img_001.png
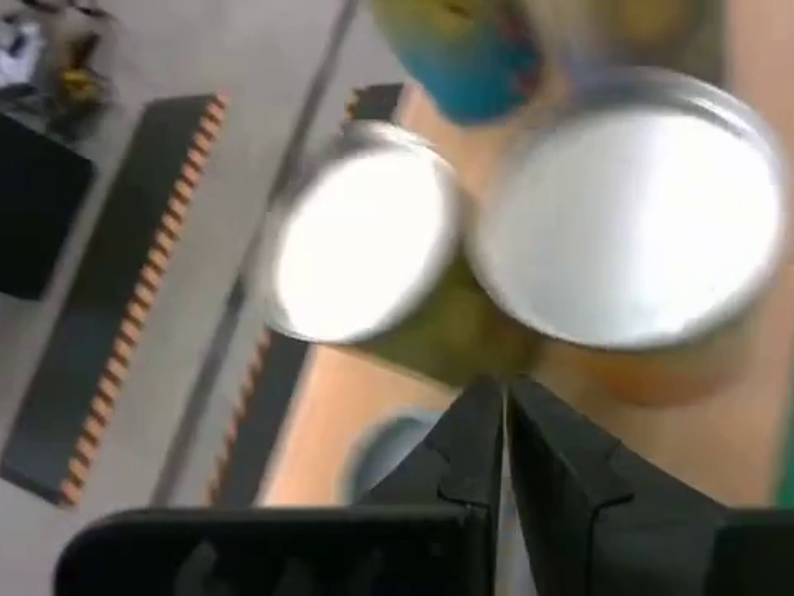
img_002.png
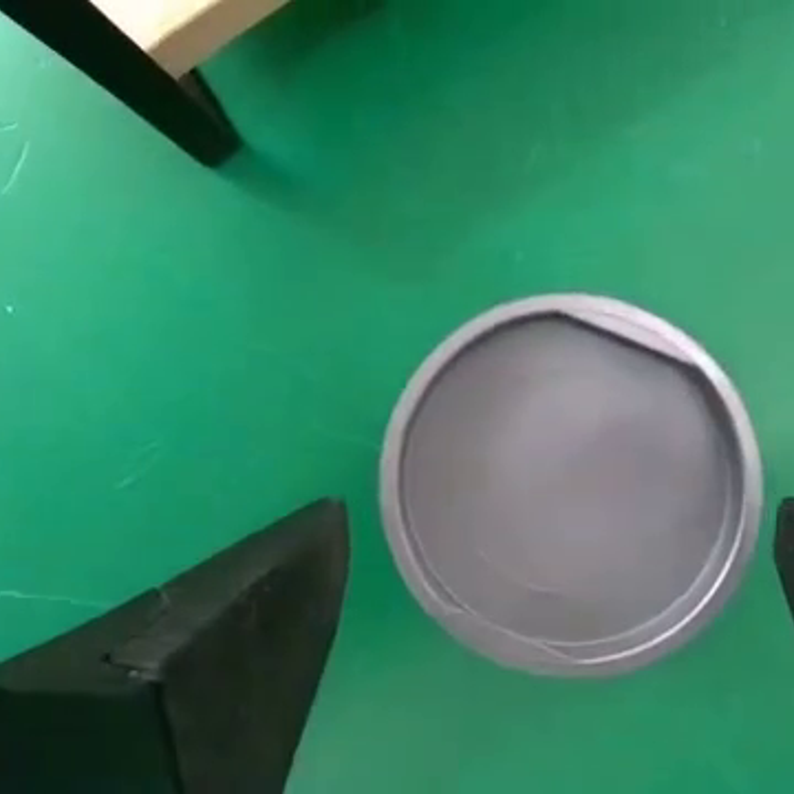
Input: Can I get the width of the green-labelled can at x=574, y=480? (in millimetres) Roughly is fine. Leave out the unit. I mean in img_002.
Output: 63
